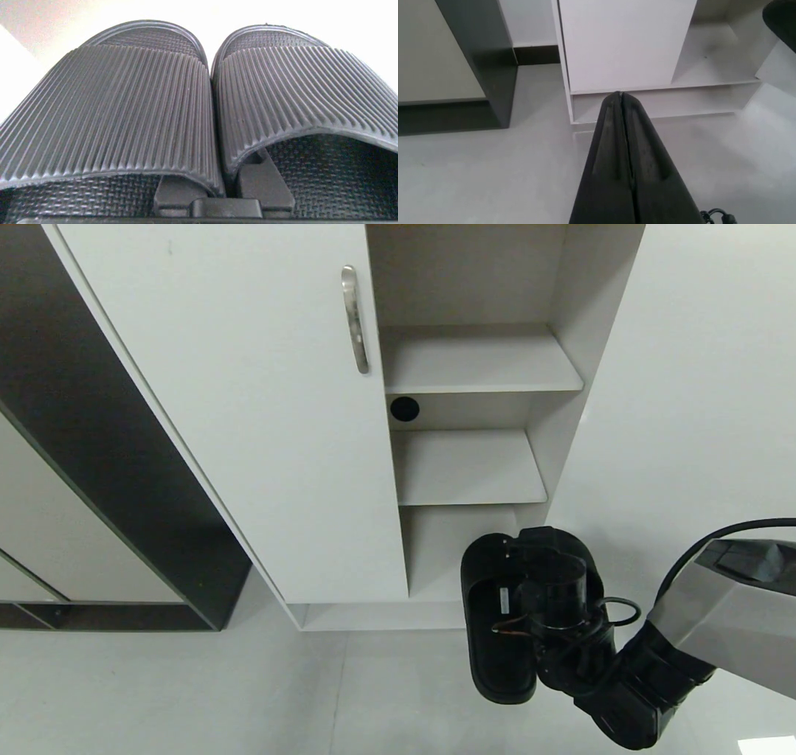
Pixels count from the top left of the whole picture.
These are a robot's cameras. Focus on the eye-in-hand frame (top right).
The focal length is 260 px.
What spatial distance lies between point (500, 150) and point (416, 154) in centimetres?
23.3

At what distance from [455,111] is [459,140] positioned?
0.089 meters

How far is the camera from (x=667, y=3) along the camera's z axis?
47.9cm

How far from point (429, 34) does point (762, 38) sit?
755mm

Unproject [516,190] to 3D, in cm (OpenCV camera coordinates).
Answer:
(-20.5, 20.1, 65.8)

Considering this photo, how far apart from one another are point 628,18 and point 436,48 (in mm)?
386

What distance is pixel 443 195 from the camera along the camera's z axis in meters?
0.652

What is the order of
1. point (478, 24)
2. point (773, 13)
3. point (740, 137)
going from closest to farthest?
point (773, 13), point (478, 24), point (740, 137)

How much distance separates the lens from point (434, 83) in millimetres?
595

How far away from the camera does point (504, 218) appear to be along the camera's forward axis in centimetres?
61.9

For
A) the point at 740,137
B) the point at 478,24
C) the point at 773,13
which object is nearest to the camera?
the point at 773,13

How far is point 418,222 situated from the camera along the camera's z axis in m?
0.613

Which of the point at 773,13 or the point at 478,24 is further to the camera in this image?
the point at 478,24

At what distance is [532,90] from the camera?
33.98 inches

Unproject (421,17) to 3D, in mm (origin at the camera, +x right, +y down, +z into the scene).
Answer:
(-315, -169, 466)

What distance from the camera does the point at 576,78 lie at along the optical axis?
61.7 centimetres

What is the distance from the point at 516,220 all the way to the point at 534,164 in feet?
0.483

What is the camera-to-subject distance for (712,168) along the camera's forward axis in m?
0.694

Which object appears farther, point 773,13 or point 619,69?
point 619,69

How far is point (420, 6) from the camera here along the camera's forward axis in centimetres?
44.8

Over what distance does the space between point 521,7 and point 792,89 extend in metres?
0.765

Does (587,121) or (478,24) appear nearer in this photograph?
(478,24)

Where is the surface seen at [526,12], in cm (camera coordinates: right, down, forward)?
(-21.4, -30.1, 78.9)
